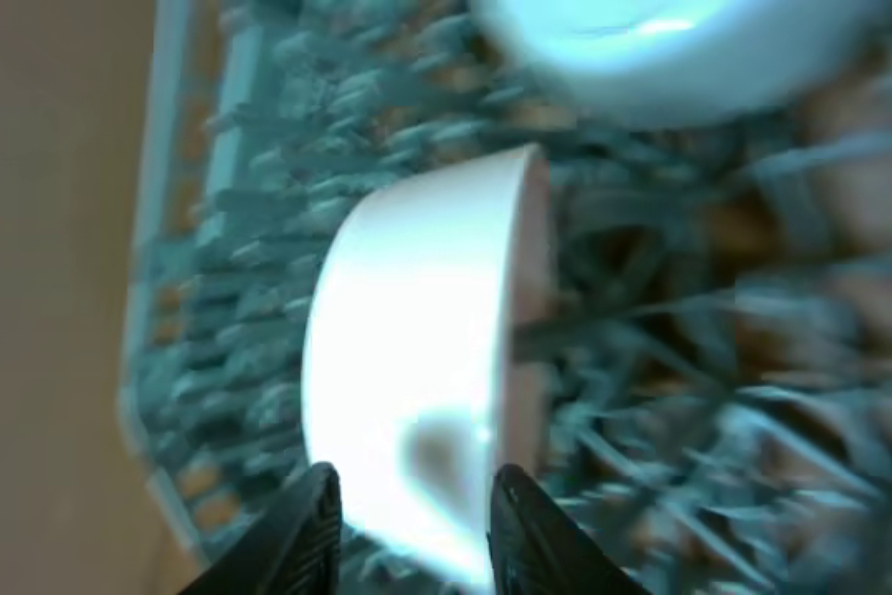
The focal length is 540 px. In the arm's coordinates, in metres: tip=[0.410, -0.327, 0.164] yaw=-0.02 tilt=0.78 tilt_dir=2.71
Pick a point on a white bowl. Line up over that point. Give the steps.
White bowl: pixel (658, 63)
Where the gripper would land: (686, 342)
Error right in the picture ≈ 0.009 m, after correcting for the viewing angle (in raw pixels, the point is left of the landing spot)
Error up in the picture ≈ 0.088 m
Picture right, in the arm's axes = (cos(yaw), sin(yaw)) = (cos(-0.02), sin(-0.02)) = (1.000, -0.020)
Picture up, in the arm's axes = (-sin(yaw), cos(yaw)) = (0.020, 1.000)
Move = error right × picture right + error up × picture up = 0.009 × (1.000, -0.020) + 0.088 × (0.020, 1.000) = (0.011, 0.088) m
New position = tip + move = (0.410, -0.327) + (0.011, 0.088) = (0.421, -0.239) m
Length of the move = √(0.011² + 0.088²) = 0.089 m
Lined up before the move (within 0.02 m)? 0.089 ≥ 0.02, so no
